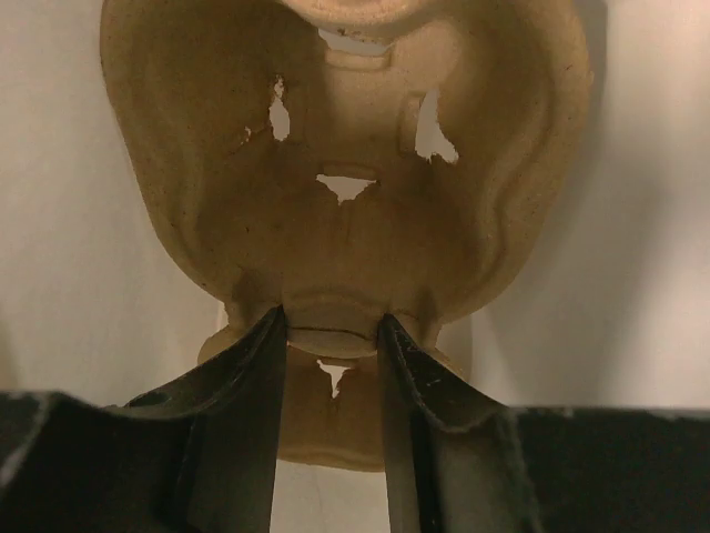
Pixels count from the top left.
Find the real distance, not the image one, between the spot at (240, 314) and the spot at (222, 386). In millimetres, please.
56 mm
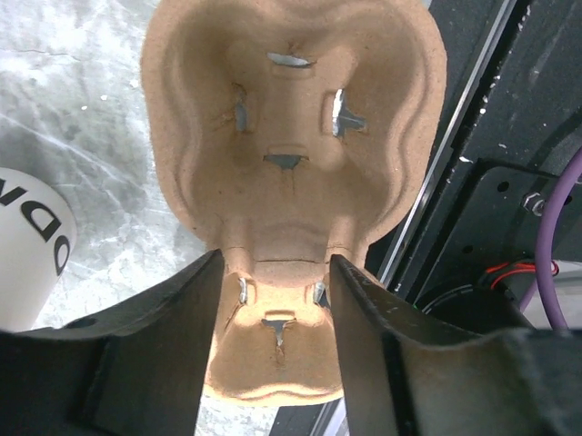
Find the real distance, not the image one, between the spot at (157, 91) and the spot at (357, 14). In millimetres, please.
70 mm
